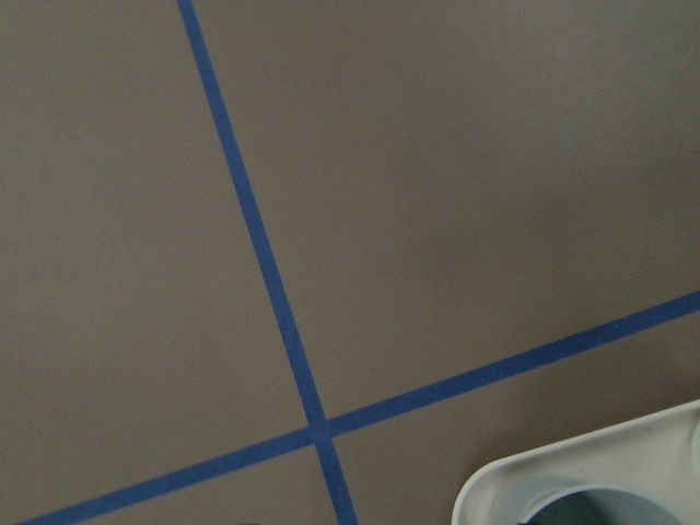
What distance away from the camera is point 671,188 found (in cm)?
29.2

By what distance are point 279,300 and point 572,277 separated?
0.17 m

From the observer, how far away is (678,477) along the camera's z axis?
25.3cm

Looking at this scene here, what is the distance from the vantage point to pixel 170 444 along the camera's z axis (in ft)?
0.93

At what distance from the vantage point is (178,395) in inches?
11.46

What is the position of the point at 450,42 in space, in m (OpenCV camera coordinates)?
(0.065, -0.145, 0.331)

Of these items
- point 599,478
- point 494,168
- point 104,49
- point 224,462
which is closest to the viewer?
point 599,478

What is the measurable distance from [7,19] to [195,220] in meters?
0.23

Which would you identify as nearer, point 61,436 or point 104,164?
point 61,436

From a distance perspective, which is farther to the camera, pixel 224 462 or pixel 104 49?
pixel 104 49

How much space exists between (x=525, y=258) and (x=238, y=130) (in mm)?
195

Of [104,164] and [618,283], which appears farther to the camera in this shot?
[104,164]

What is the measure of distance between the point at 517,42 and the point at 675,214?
14.3cm

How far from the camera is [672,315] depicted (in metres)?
0.28

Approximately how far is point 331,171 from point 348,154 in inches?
0.58

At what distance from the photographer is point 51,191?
1.090 feet

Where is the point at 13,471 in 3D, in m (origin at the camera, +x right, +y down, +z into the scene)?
(-0.193, 0.119, 0.290)

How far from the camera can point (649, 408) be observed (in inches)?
10.42

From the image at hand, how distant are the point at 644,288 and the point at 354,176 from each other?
17.7 cm

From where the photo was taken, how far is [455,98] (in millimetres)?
320

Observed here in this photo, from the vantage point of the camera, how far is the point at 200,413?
0.29m

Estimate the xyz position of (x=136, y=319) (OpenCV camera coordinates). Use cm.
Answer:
(-12.8, 3.3, 30.5)

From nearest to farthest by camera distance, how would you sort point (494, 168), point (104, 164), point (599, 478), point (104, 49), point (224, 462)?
point (599, 478) < point (224, 462) < point (494, 168) < point (104, 164) < point (104, 49)
